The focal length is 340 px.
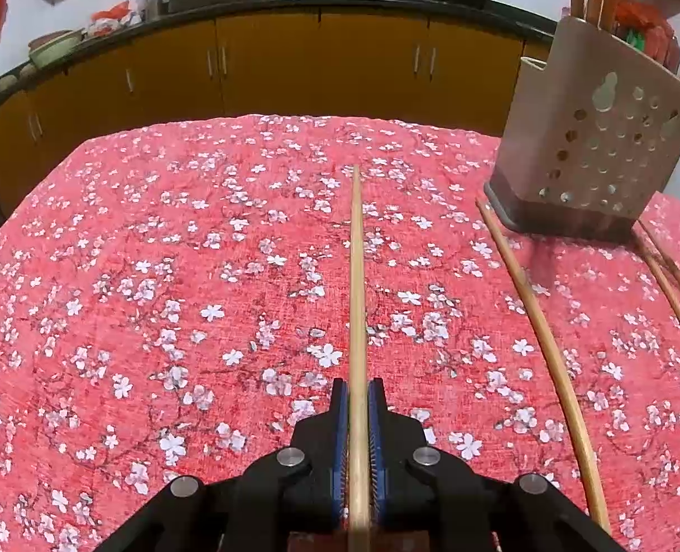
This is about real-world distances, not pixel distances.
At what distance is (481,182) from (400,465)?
9.04 inches

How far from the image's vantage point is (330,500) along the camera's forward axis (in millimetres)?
60

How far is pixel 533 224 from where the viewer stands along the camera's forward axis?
0.203m

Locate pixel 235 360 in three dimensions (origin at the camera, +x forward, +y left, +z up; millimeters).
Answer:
(136, 44, -34)

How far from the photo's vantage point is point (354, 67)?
3.605ft

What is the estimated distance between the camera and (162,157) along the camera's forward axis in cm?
26.4

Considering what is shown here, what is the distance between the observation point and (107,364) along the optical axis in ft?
0.425

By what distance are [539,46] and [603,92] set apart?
50.98 inches

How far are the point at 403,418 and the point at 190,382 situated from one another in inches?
3.48

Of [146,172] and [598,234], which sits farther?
[146,172]

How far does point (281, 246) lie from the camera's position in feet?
0.604

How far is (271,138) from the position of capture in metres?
0.281

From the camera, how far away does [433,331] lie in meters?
0.149

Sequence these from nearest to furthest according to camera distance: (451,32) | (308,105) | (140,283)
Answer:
(140,283), (451,32), (308,105)

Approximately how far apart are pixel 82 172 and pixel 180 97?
1150mm

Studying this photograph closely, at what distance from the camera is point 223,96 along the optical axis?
116.5cm

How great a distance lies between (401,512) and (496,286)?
0.139 meters

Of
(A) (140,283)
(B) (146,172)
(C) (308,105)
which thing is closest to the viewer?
(A) (140,283)

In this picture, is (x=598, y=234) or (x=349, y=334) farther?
(x=598, y=234)

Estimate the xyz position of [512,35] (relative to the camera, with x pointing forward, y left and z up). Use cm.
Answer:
(93.3, -62.0, 91.9)

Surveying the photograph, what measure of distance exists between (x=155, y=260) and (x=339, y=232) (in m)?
0.107

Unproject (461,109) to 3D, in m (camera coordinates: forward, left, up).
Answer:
(1.192, -0.470, 0.668)

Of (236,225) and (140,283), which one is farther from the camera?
(236,225)
